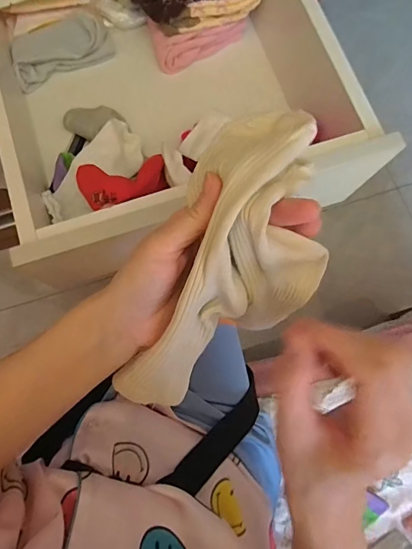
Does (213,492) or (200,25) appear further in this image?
(200,25)

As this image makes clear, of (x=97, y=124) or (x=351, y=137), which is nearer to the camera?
(x=351, y=137)

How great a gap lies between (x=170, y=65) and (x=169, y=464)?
524mm

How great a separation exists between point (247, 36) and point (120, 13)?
202 mm

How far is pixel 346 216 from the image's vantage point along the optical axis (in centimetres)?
130.1

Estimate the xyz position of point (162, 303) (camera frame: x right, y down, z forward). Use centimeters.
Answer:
(-3.1, 1.9, 26.6)

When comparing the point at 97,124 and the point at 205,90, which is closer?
the point at 97,124

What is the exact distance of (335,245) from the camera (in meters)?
1.312

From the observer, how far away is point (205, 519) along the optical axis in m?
0.360

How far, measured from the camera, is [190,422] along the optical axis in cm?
46.1

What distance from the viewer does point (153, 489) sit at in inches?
14.06

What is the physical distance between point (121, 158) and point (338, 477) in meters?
0.411

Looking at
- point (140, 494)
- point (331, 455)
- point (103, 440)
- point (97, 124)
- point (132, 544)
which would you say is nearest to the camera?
point (331, 455)

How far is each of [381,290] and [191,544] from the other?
107.7 cm

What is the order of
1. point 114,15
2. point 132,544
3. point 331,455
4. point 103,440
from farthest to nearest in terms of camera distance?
point 114,15 → point 103,440 → point 132,544 → point 331,455

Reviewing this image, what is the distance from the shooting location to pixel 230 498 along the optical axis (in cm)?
41.7

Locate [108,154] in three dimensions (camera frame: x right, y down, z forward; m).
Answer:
(-0.123, -0.151, 0.475)

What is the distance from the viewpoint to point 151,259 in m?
0.242

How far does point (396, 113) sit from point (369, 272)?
0.595 meters

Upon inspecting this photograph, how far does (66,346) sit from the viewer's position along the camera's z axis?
0.275 m

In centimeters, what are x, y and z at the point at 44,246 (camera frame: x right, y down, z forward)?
(-16.0, -2.8, 37.2)

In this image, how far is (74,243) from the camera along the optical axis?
1.241ft

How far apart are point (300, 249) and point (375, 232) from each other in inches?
44.53
